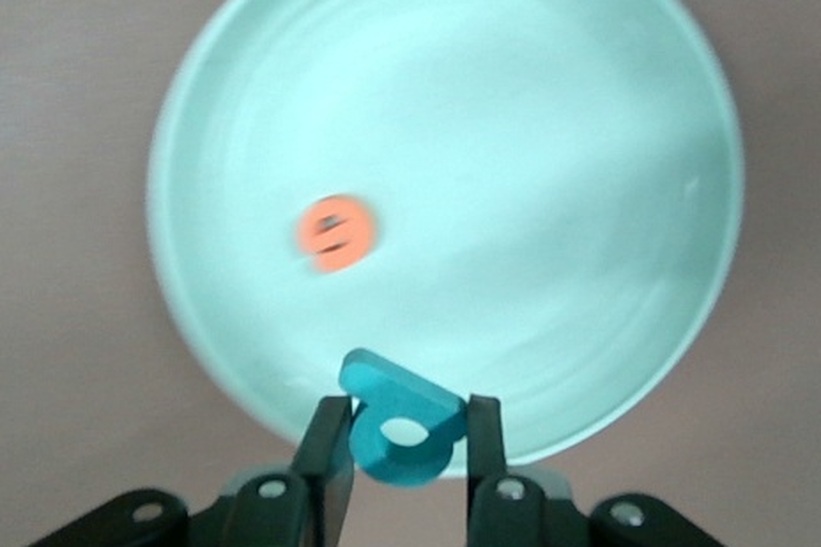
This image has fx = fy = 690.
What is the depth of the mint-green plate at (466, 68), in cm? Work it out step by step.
Real size ≈ 20.0 cm
Edges: (153, 149), (739, 205)
Apparent size = √((739 − 153)² + (205 − 149)²) = 589 px
Depth = focal length × real size / apparent size = 690 × 20.0 / 589 = 23.4 cm
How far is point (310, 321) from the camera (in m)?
0.253
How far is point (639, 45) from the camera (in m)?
0.239
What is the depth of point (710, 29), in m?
0.254
